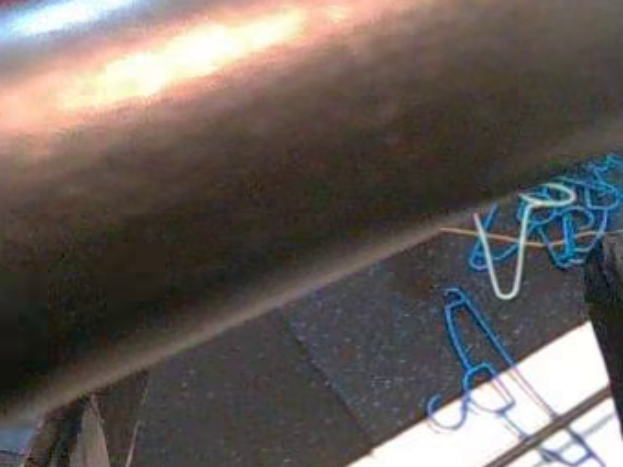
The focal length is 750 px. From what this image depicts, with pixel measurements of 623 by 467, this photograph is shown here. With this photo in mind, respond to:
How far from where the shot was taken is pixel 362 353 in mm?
1133

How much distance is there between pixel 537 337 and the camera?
1.145m

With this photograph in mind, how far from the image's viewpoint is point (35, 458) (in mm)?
81

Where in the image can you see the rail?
[249, 111]

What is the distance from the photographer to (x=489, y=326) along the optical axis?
3.806ft

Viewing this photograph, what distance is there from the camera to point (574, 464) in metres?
1.017

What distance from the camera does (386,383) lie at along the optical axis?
109.9cm
